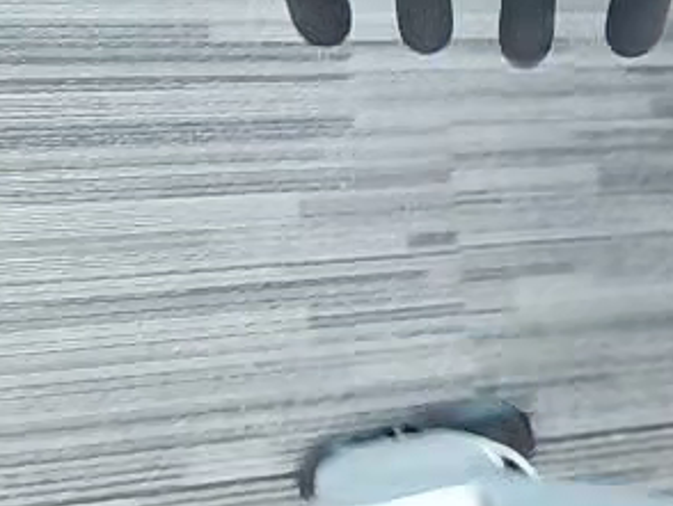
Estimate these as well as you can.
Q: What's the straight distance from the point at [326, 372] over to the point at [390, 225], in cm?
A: roughly 12.8 centimetres
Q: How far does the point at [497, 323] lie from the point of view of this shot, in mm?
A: roughly 571 millimetres
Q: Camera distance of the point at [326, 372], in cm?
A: roughly 56.0 centimetres
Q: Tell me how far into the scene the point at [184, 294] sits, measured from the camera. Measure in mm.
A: roughly 579 millimetres
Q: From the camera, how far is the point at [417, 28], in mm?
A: roughly 188 millimetres
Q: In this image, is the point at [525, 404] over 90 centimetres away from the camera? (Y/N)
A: N
